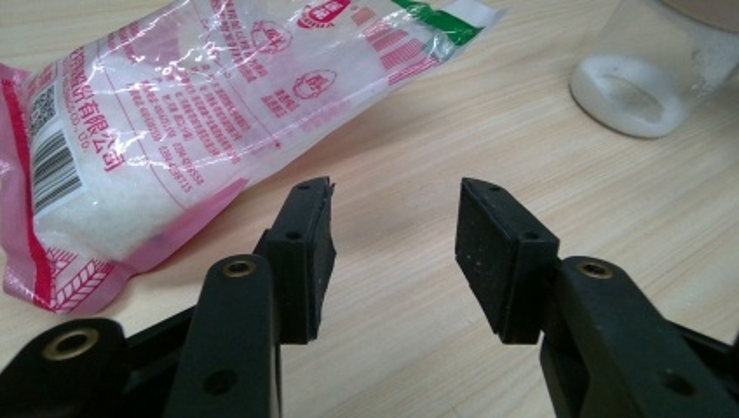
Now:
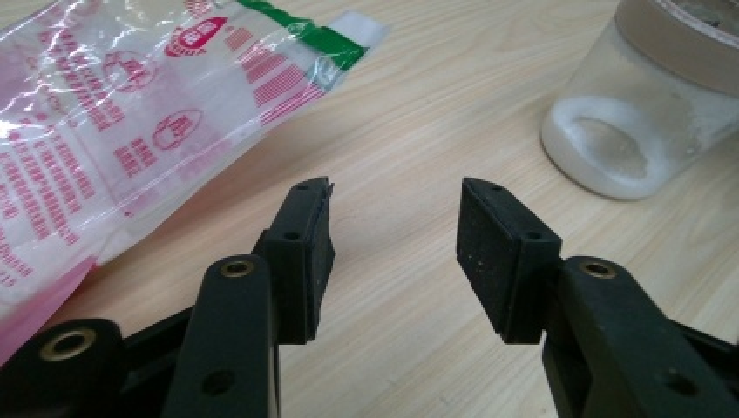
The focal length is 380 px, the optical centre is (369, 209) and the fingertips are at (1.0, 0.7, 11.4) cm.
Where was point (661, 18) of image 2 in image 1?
out of view
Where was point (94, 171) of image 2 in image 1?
[247, 111]
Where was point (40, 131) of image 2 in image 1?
[205, 78]
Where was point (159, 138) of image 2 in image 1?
[298, 90]
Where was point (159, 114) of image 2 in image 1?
[296, 72]
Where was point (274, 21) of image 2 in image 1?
[395, 3]
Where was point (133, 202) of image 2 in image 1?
[283, 136]
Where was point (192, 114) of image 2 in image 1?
[325, 73]
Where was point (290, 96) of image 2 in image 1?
[413, 63]
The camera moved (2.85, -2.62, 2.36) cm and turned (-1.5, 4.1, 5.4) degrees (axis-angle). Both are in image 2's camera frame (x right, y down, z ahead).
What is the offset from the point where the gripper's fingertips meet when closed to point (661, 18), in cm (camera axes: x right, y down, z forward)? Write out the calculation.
In image 1: out of view, so can't triangulate
Estimated depth: about 16.2 cm
Right of the camera: about 12.6 cm
Down from the camera: about -8.3 cm
From the fingertips = (right, down, depth) - fingertips = (12.6, -8.3, 16.2) - (1.0, 0.7, 11.4) = (11.6, -9.0, 4.8) cm
Between the fingers? no
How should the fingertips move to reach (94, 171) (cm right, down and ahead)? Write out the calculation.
In image 1: (247, 111)
Lens distortion: small
Without the rotation = (247, 111) rotated by (1.5, -4.1, -5.4) degrees = (206, 111)
Parallax in x = 206 - 94 = 112 px
Pixels from centre = 206 - 369 = -163 px
Depth = (focal length * move right - pixels from centre * move ahead) / parallax = (380 * 2.85 - (-163) * 2.36) / 112 = (1083 - (-384.68)) / 112 = 1467.68 / 112 = 13.1 cm
Right of the camera = (x - centre x) * depth / focal length = (94 - 369) * 13.1 / 380 = -9.5 cm
Down from the camera = (y - centre y) * depth / focal length = (171 - 209) * 13.1 / 380 = -1.3 cm
From the fingertips = (right, down, depth) - fingertips = (-9.5, -1.3, 13.1) - (1.0, 0.7, 11.4) = (-10.5, -2.0, 1.7) cm
Between the fingers? no
